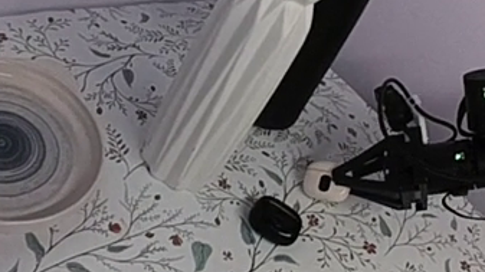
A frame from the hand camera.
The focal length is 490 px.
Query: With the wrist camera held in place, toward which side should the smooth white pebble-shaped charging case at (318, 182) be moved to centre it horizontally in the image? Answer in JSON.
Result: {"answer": "left"}
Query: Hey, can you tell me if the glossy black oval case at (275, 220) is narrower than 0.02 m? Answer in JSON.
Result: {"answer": false}
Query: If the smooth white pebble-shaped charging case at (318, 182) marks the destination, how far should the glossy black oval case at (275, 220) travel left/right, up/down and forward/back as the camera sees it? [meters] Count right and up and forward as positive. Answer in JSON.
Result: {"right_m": 0.048, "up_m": 0.019, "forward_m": 0.081}
